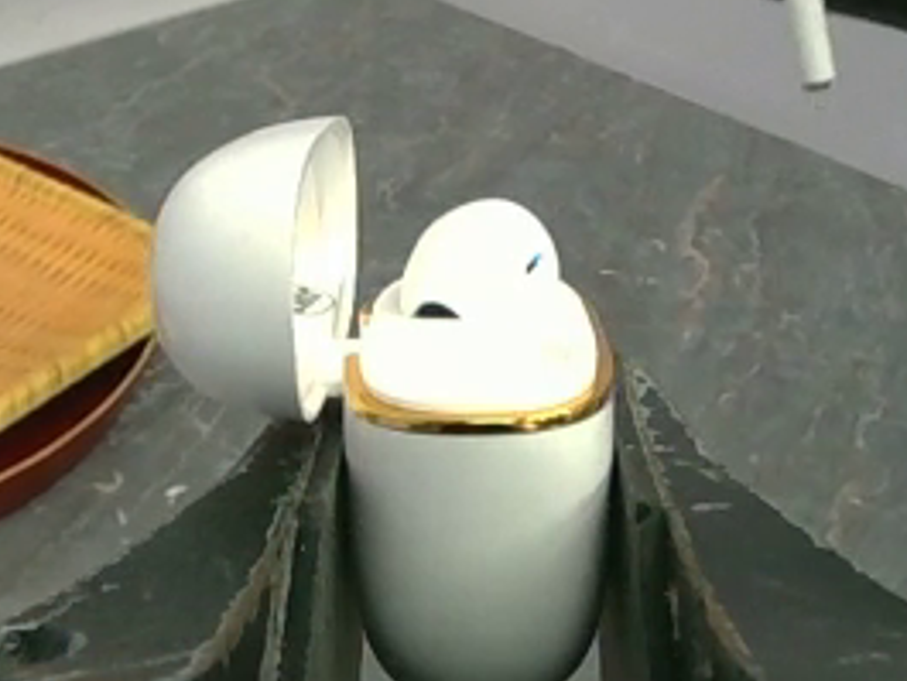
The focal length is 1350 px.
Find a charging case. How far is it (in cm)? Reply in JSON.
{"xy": [474, 422], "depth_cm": 10.2}
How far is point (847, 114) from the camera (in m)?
0.882
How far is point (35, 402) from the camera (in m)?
0.495
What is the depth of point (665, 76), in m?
0.950
